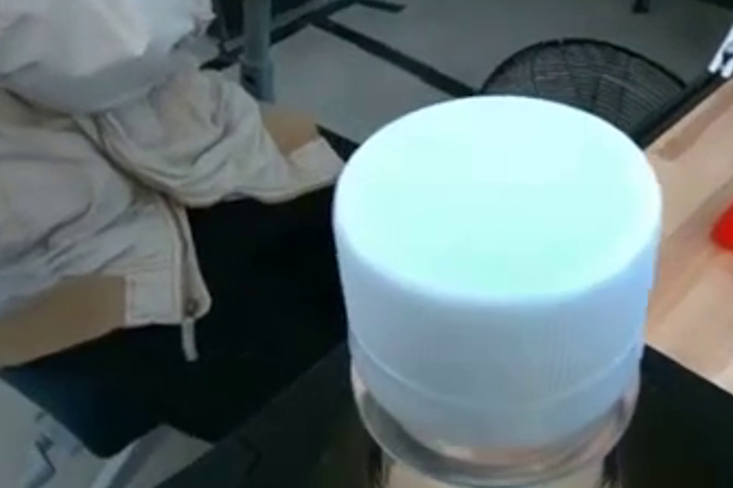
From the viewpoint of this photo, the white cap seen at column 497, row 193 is 7.0 cm away.
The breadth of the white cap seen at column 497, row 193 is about 3.0 cm.
